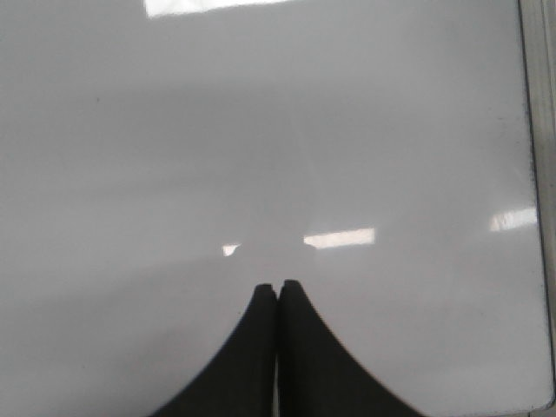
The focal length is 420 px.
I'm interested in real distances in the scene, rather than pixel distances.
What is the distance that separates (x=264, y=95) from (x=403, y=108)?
0.053 metres

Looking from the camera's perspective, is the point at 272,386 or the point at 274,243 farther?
the point at 274,243

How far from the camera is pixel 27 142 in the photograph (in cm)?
16.0

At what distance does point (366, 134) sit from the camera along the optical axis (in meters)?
0.161

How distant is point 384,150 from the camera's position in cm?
16.1

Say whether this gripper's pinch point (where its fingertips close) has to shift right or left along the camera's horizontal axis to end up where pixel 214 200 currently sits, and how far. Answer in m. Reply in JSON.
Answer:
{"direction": "left", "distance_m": 0.026}

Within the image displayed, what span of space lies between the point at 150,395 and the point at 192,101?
112mm

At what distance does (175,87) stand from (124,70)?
0.020 meters

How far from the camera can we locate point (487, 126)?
16.0 centimetres

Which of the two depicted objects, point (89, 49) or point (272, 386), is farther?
point (89, 49)

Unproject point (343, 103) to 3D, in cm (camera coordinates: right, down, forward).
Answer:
(2.4, -3.6, 16.1)

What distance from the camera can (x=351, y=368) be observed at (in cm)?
7.5

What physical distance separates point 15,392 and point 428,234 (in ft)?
0.551

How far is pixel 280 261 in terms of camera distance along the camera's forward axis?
16.2cm

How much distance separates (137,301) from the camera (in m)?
0.162

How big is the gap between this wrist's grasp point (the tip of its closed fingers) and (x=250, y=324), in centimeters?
2.8

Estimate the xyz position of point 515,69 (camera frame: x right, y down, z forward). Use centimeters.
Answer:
(8.7, -4.8, 16.0)

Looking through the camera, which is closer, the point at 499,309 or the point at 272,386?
the point at 272,386

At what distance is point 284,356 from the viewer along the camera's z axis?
0.091 metres

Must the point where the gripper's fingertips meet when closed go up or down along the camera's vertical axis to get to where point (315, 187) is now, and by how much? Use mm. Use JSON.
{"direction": "up", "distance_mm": 36}

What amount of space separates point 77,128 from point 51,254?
0.049 m

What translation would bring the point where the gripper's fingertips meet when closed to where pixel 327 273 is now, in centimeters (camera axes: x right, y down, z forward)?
(1.7, -0.4, 4.5)

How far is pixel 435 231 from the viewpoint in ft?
0.530

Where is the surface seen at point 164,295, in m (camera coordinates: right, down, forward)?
(-0.044, 0.037, 0.162)

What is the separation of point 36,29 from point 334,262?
14.2cm
